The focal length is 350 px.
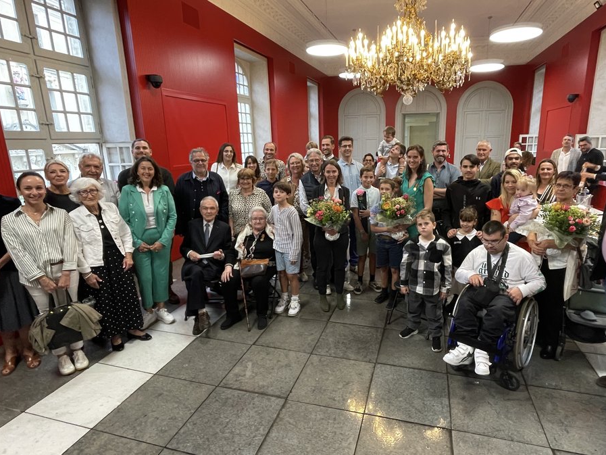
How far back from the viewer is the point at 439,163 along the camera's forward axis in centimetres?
399

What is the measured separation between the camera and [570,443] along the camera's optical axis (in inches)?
75.2

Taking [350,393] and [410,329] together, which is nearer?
[350,393]

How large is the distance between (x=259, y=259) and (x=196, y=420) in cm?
157

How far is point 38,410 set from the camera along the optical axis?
2.54 metres

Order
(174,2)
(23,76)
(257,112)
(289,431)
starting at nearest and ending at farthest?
(289,431), (23,76), (174,2), (257,112)

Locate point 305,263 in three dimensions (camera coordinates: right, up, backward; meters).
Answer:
(0.05, -0.53, -5.12)

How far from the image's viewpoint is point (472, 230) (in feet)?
9.91

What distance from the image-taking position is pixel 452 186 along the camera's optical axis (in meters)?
3.48

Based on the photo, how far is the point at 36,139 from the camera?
13.0ft

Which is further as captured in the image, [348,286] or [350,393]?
[348,286]

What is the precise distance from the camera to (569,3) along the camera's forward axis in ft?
19.9

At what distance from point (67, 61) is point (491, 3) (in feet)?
24.3

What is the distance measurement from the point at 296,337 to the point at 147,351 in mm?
1308

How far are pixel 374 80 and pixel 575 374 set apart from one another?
4248 mm

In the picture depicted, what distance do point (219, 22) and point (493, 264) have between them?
5909mm

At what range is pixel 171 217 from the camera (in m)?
3.54

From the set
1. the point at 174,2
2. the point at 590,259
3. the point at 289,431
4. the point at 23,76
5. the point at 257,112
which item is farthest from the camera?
the point at 257,112

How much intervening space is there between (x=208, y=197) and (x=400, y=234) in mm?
1967

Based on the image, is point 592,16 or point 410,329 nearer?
point 410,329

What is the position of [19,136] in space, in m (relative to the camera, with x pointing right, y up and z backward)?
(-2.84, 0.92, -3.77)

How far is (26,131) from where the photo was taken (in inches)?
151

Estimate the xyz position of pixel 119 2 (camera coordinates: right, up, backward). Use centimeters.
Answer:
(-221, 274, -443)
